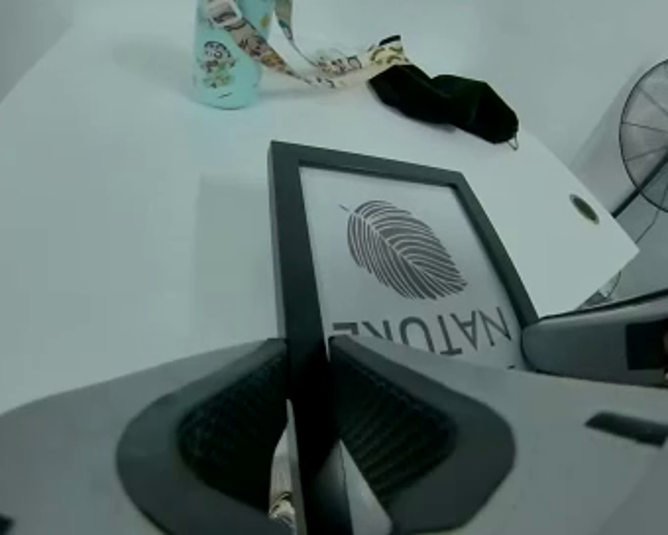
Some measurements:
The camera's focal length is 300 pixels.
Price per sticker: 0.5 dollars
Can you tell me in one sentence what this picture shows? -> A gripper is holding the edge of a dark picture frame with a leaf print over a white table, with a light blue bottle and a black item behind it.
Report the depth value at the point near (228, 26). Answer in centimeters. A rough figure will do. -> 19
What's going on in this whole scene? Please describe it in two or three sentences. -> A gripper with dark, textured fingers is closed on a dark frame at a white tabletop, and the frame's print appears upside down. Further back on the table are a light blue container with a patterned strap and a black fabric-like item. Part of a fan is visible off to the right, beyond the table.
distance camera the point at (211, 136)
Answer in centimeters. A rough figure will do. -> 25
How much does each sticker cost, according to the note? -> 0.5 dollars
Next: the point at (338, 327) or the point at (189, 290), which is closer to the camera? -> point at (338, 327)
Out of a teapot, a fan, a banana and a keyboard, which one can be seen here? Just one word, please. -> Fan
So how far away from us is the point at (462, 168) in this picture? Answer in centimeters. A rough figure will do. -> 37
